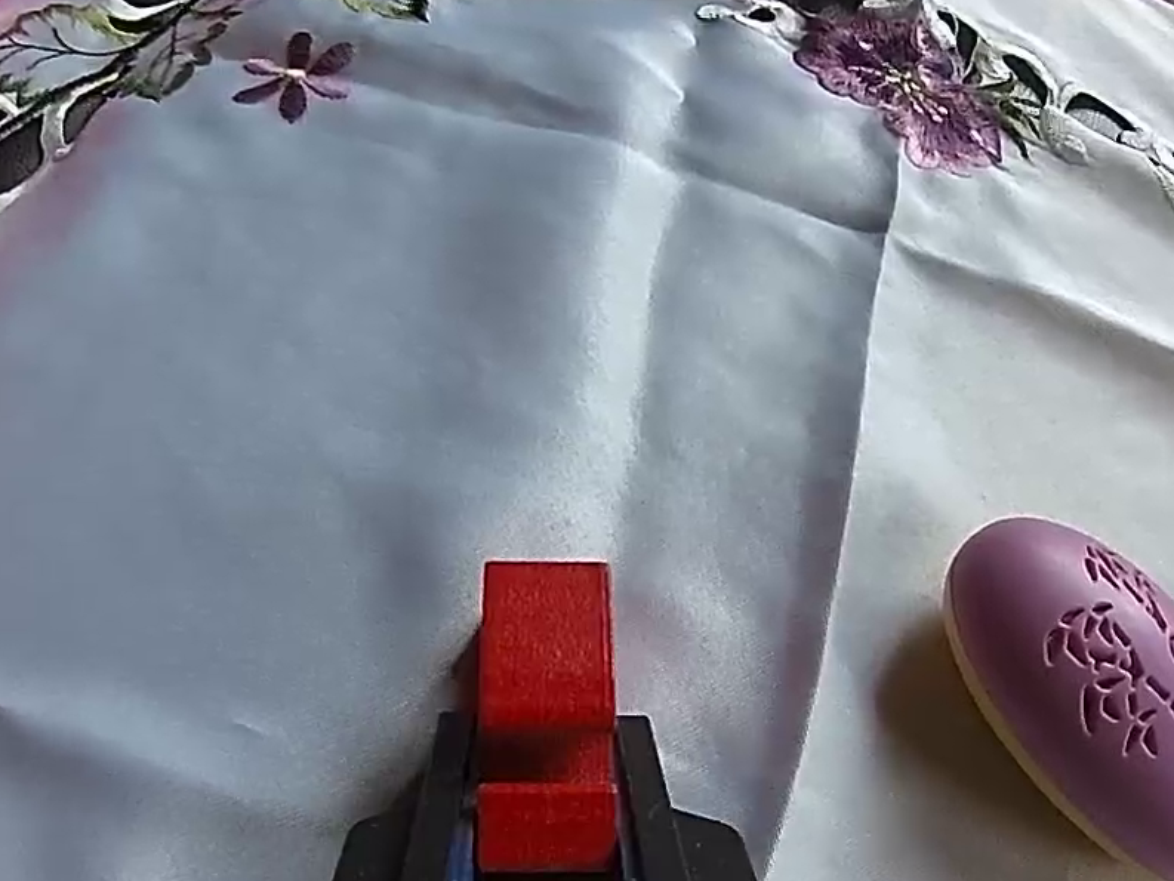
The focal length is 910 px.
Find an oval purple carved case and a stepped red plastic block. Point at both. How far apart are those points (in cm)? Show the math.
Oval purple carved case: at (1090, 668), depth ≈ 11.3 cm
Stepped red plastic block: at (547, 681), depth ≈ 10.3 cm
Difference across the image ≈ 7.9 cm
Depth difference = 11.3 - 10.3 = 1.0 cm
Straight-line distance = sqrt(difference across the image^2 + depth difference^2) = sqrt(7.9^2 + 1.0^2) = 8.0 cm
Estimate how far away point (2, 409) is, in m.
0.147
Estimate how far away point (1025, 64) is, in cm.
21.4
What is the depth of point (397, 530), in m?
0.142
